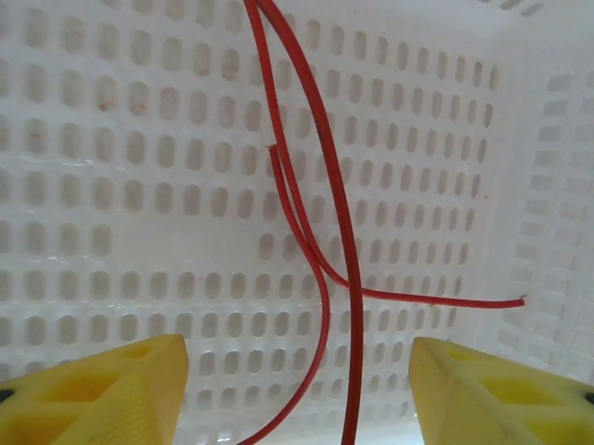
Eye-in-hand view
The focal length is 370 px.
**Question:** From where this photo was taken, how far away is the perforated basket floor at [139, 185] (centimeters)? Round it. Digits only.
**Answer:** 12

**Question:** depth check: point [499, 267] beyond point [415, 48]? True or false?
**Answer:** true

**Question:** Could you estimate how far point [131, 261] is from the camera (centimeters)? Round it. Digits only.
**Answer:** 12

**Question:** Which is the far one, point [508, 247] or point [114, 210]?
**Answer:** point [508, 247]

**Question:** Estimate the camera's range to point [277, 313]. Answer in centimeters. Round it. Digits only.
**Answer:** 14

**Question:** What is the distance between the camera and point [369, 351] (centimeters)? Round it. Digits only.
**Answer:** 16

